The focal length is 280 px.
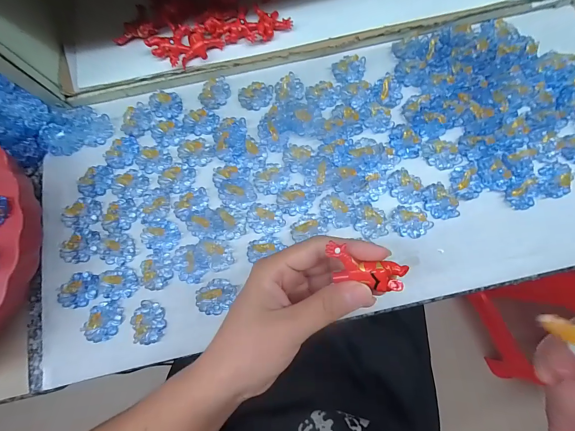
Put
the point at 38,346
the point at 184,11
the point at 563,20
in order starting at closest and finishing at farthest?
the point at 38,346 < the point at 184,11 < the point at 563,20

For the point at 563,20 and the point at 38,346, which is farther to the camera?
the point at 563,20

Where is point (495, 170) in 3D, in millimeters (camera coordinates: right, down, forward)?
(203, -43, 269)

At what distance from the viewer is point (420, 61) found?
29.5cm

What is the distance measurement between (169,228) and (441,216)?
26.9 cm

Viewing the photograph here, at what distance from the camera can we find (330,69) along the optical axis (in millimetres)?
299

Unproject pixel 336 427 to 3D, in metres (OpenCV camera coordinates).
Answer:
(0.039, 0.169, 0.220)

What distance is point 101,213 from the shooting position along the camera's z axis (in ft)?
0.923

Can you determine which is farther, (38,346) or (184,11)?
(184,11)

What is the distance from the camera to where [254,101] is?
297mm

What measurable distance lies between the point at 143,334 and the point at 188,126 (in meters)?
0.210

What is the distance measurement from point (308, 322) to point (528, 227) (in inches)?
9.90

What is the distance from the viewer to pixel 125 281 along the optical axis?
266mm

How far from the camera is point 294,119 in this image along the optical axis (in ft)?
0.917

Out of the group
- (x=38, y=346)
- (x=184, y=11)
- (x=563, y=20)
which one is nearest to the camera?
(x=38, y=346)

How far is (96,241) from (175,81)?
0.610 feet

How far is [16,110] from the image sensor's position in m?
0.268

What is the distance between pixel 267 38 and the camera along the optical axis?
0.943 ft

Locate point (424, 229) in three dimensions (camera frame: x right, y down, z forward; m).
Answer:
(0.133, 0.013, 0.267)

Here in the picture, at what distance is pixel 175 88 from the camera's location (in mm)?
300

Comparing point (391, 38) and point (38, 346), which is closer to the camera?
point (38, 346)

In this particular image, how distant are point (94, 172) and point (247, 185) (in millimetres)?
160

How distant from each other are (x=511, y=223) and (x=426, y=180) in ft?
0.295
